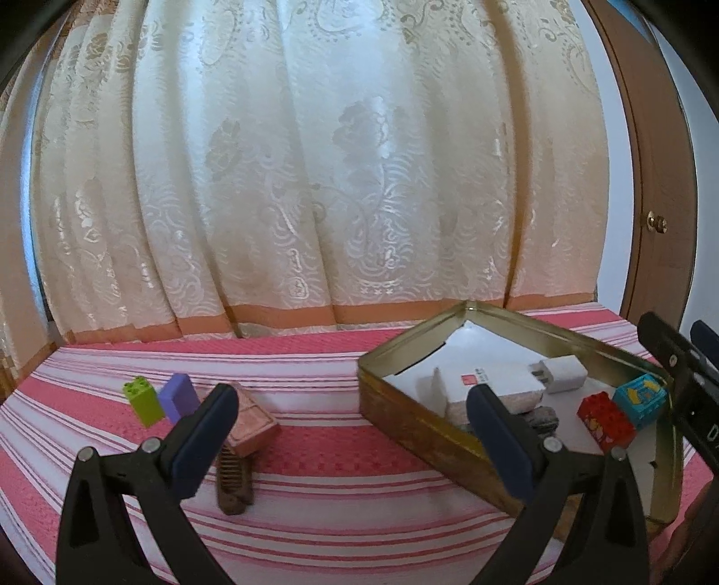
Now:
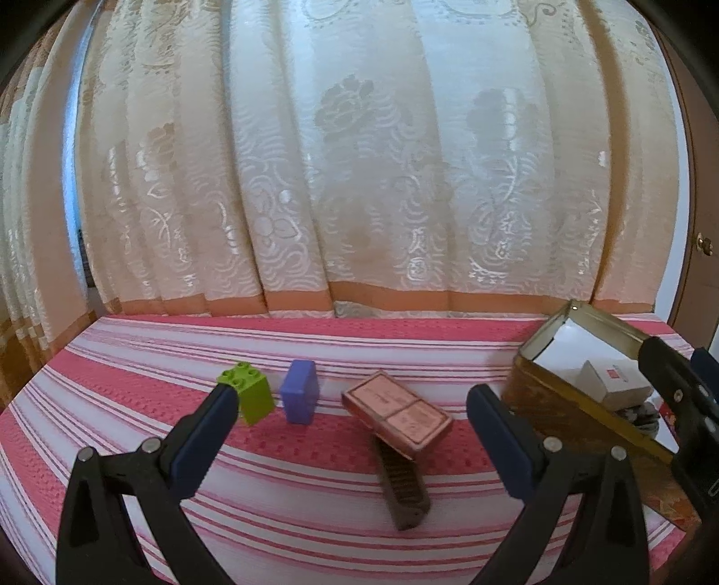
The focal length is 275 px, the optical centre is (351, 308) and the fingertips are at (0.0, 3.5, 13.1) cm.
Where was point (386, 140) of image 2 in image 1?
[251, 174]
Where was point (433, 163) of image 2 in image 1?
[295, 188]
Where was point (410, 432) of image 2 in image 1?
[236, 431]
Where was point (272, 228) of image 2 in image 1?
[171, 264]
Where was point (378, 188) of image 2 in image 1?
[250, 218]
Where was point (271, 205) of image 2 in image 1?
[167, 245]
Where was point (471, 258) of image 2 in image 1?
[350, 271]
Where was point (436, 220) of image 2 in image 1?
[304, 241]
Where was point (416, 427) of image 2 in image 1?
[242, 428]
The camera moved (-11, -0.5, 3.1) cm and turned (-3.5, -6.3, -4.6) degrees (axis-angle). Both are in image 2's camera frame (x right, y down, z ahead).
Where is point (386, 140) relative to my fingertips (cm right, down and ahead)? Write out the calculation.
Same point in image 1: (251, 174)
Lens distortion: too large to triangulate
Estimated depth ≈ 25.4 cm
Right of the camera ≈ 3.7 cm
Down from the camera ≈ -18.0 cm
Offset = (right, down, depth) - fingertips = (3.7, -18.0, 25.4) - (0.0, 3.5, 13.1) = (3.7, -21.5, 12.3) cm
If I closed now, would that point be between the fingertips? no
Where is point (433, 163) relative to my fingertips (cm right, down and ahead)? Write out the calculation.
Same point in image 1: (295, 188)
Lens distortion: too large to triangulate
Estimated depth ≈ 26.1 cm
Right of the camera ≈ 8.9 cm
Down from the camera ≈ -15.7 cm
Offset = (right, down, depth) - fingertips = (8.9, -15.7, 26.1) - (0.0, 3.5, 13.1) = (8.9, -19.2, 13.0) cm
If I closed now, would that point be between the fingertips? no
